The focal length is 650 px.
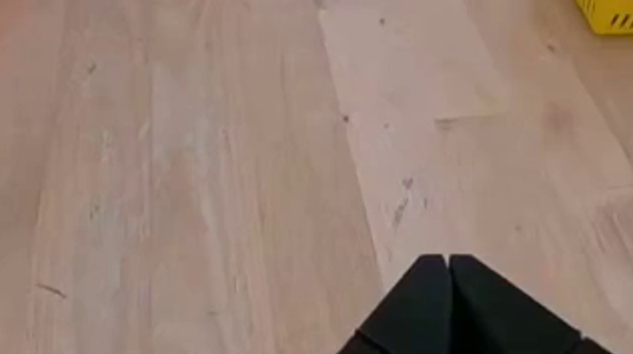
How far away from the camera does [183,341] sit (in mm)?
258

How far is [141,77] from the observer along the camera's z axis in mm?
350

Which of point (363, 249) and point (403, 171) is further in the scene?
point (403, 171)

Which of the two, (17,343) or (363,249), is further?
(363,249)

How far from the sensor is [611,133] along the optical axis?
331 mm

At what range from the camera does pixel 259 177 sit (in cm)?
30.9

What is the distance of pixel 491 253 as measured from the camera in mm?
284

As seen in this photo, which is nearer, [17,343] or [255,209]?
[17,343]

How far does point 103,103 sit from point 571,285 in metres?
0.24

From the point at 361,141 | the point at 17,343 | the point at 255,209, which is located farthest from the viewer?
the point at 361,141

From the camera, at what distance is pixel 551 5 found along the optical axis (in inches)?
15.86

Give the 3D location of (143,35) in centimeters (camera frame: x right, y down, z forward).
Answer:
(-9.5, -7.9, 37.2)

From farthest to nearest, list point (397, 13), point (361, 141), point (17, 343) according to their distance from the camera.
point (397, 13)
point (361, 141)
point (17, 343)

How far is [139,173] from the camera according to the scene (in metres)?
0.31

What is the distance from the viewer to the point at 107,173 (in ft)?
1.01

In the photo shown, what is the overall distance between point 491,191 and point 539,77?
0.09m

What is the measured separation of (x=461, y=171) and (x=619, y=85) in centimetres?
12.1

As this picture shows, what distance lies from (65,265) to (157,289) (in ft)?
0.13

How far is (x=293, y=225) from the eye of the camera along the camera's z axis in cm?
29.2

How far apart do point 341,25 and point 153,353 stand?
0.22m

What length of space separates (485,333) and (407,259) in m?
0.21

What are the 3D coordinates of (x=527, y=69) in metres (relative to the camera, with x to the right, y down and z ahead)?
(0.121, -0.062, 0.363)

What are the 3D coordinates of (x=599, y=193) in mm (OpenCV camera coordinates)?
(138, 8, 306)
